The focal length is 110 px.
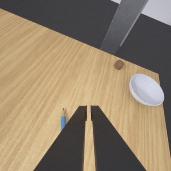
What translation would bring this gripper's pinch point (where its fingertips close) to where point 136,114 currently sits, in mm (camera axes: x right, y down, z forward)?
(194, 84, 294)

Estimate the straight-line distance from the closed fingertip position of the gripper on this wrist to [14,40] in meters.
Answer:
0.523

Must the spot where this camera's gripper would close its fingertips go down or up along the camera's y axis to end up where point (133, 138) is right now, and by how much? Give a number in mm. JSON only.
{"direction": "down", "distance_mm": 153}

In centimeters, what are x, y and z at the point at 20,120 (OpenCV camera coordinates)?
(-19.0, 10.3, 31.4)

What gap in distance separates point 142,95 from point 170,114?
1.534 metres

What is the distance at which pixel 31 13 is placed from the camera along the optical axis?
213.1 cm

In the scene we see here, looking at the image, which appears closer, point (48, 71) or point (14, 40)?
point (48, 71)

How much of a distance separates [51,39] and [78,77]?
0.258m

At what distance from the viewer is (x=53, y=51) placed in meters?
0.496

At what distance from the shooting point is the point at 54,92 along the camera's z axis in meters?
0.387

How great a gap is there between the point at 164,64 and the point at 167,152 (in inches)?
96.51

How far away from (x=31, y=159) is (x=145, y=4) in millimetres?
2223

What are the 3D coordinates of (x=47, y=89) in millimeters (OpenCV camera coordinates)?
(-136, 16, 386)

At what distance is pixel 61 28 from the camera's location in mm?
2091

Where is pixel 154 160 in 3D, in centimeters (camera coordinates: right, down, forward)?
(22.2, 23.9, 34.3)

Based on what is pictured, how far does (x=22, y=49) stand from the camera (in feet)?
1.502

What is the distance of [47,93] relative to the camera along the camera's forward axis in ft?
1.243

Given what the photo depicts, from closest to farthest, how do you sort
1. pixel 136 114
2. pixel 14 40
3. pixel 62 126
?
1. pixel 62 126
2. pixel 136 114
3. pixel 14 40

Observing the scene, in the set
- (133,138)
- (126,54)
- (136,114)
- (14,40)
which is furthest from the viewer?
(126,54)

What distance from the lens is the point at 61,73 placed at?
0.441 metres

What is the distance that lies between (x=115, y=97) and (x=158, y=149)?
0.224 metres

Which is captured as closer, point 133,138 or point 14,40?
point 133,138

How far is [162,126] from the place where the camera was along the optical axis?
418mm

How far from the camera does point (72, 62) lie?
489mm

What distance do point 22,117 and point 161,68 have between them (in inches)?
101.18

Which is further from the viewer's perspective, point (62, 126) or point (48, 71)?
point (48, 71)

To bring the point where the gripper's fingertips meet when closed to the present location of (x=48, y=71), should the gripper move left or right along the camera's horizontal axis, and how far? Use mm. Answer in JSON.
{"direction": "left", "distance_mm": 153}
